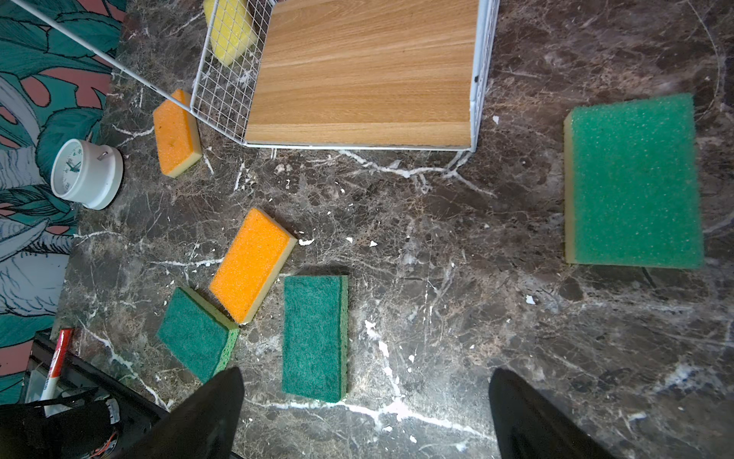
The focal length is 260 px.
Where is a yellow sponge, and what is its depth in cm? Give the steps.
Location: (261, 247)
Opposite edges: (226, 308), (275, 222)
Apparent span = √((275 - 226)² + (308 - 222)²) = 99 px
Physical span ≈ 11.8 cm
Depth = focal length × physical span / apparent span = 260 × 11.8 / 99 = 31.0 cm
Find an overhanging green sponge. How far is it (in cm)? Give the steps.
Location: (197, 332)
Opposite edges: (177, 357), (215, 308)
Apparent span = √((215 - 177)² + (357 - 308)²) = 62 px
Physical span ≈ 7.8 cm
Depth = focal length × physical span / apparent span = 260 × 7.8 / 62 = 32.7 cm
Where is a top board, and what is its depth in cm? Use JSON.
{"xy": [365, 77], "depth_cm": 29.4}
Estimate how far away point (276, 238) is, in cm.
30.5
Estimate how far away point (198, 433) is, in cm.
7.1
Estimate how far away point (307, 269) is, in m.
0.31
